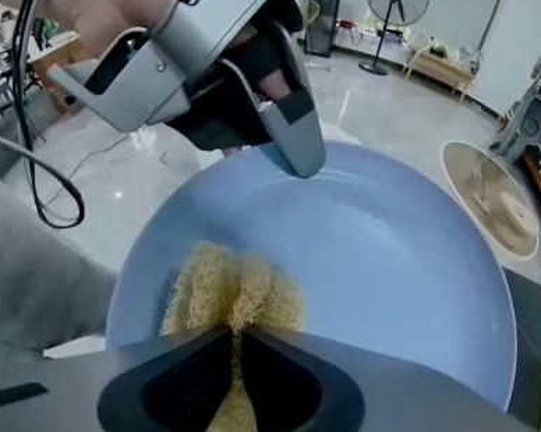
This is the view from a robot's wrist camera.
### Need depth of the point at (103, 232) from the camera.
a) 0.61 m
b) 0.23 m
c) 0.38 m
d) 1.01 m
d)

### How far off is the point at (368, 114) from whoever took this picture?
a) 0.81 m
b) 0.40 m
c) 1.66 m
c)

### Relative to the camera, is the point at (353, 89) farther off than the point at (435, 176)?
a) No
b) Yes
b)

